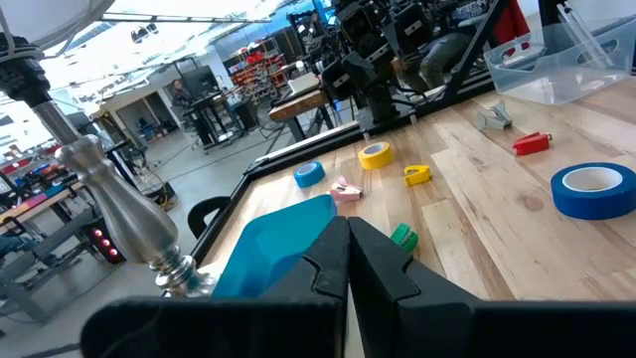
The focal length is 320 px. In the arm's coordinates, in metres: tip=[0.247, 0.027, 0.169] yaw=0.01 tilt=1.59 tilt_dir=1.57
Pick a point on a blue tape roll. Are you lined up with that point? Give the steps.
Blue tape roll: pixel (592, 185)
Spot straight below the gripper: below the image
Error right in the image ~ 0.210 m
Error up in the image ~ 0.191 m
Image right, in the arm's axes = (cos(yaw), sin(yaw)) = (cos(0.01), sin(0.01)) = (1.000, 0.010)
Image up, in the arm's axes = (-sin(yaw), cos(yaw)) = (-0.010, 1.000)
Move = error right * image right + error up * image up = 0.210 * (1.000, 0.010) + 0.191 * (-0.010, 1.000) = (0.208, 0.193) m
Goal = tip + move = (0.247, 0.027) + (0.208, 0.193) = (0.455, 0.220) m
Distance to move = sqrt(0.208**2 + 0.193**2) = 0.284 m
Lined up (within 0.02 m)? 0.284 >= 0.02, so no
